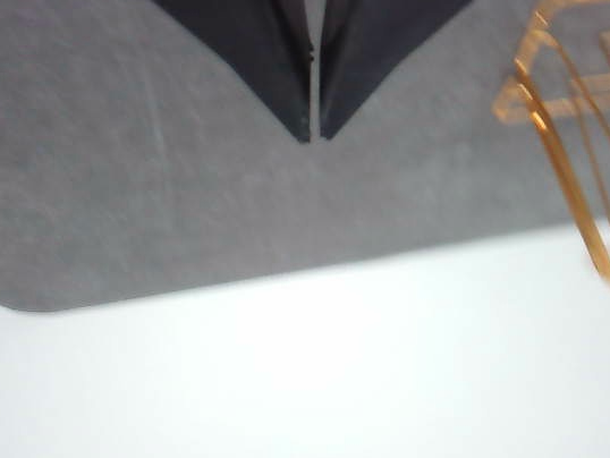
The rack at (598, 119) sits 0.474 m from the camera.
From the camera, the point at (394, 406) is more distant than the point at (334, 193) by 0.131 m.
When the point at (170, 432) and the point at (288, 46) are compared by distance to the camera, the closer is the point at (288, 46).
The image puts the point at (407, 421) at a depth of 0.647 m.
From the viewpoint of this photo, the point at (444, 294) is 0.717 m away.
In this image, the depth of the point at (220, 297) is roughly 0.729 m.
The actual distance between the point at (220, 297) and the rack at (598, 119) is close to 0.508 m.
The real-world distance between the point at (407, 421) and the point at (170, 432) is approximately 0.303 m.
